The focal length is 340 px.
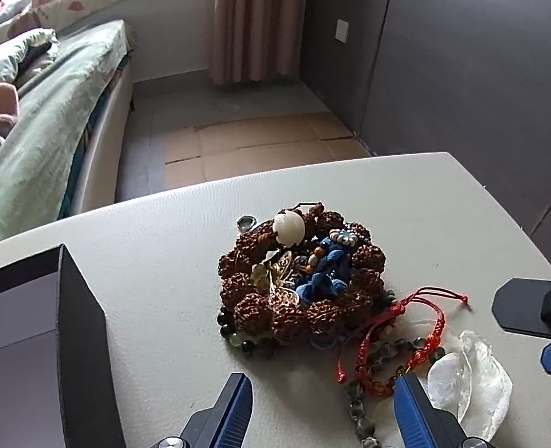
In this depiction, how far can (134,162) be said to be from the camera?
108.7 cm

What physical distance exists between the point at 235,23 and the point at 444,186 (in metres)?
1.344

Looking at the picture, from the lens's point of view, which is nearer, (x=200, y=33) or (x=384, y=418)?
(x=384, y=418)

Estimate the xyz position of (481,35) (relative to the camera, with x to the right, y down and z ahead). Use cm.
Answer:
(41.2, -44.1, 55.3)

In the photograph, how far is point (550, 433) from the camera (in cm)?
11.1

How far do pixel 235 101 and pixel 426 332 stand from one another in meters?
1.414

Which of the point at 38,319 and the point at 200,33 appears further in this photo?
the point at 200,33

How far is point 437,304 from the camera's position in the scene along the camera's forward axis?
179mm

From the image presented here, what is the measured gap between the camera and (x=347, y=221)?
0.229 meters

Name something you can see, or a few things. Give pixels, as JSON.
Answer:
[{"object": "grey bead strand", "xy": [365, 428]}, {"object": "clear pouch", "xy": [477, 382]}]

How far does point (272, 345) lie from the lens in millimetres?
161

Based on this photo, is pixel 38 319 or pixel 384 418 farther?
pixel 38 319

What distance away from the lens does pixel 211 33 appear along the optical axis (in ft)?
4.346

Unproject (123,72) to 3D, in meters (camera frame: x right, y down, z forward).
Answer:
(-0.583, -0.595, 1.103)

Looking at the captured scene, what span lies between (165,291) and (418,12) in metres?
0.927

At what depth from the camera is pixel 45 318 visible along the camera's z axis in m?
0.154

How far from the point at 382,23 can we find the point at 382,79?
0.639 feet

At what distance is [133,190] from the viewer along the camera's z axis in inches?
38.48
